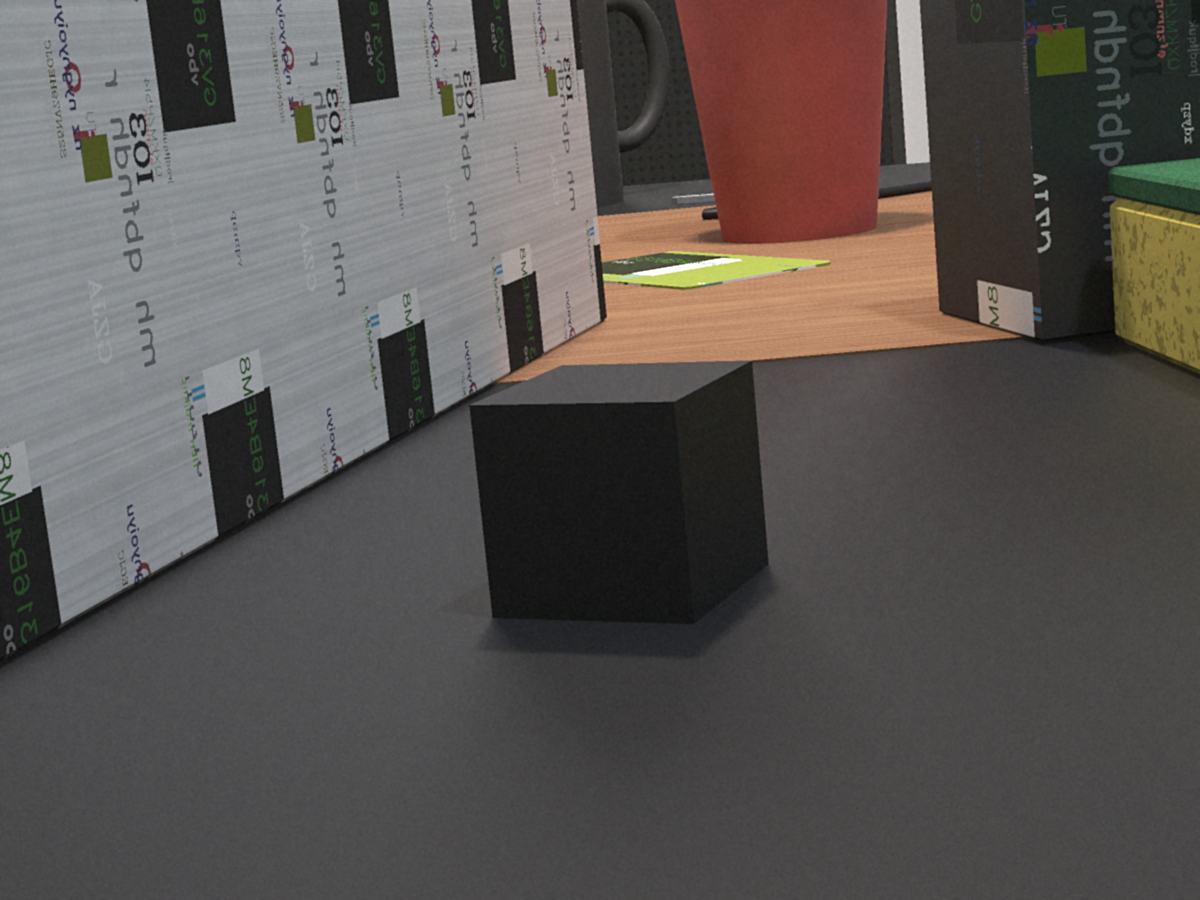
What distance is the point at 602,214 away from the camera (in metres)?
0.875

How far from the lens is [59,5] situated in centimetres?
29.4

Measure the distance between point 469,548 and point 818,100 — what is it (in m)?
0.394

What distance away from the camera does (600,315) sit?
54.1 cm

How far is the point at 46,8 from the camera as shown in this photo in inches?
11.45

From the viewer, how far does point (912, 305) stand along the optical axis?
1.706ft

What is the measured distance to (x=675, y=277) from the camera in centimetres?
61.8

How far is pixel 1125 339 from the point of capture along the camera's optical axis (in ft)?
1.429

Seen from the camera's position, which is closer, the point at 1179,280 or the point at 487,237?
the point at 1179,280

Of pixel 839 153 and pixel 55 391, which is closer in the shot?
pixel 55 391

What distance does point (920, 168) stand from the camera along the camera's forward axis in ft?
3.132

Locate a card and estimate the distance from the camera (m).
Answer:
(697, 269), 0.633 m

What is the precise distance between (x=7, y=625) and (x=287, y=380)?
9.5 centimetres

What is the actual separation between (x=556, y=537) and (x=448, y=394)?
0.168 meters

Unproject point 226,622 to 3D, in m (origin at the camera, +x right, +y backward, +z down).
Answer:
(-0.051, -0.287, 0.024)

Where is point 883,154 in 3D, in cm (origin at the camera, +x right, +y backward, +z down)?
(32.3, -238.6, -33.7)

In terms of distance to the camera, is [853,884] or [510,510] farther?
[510,510]
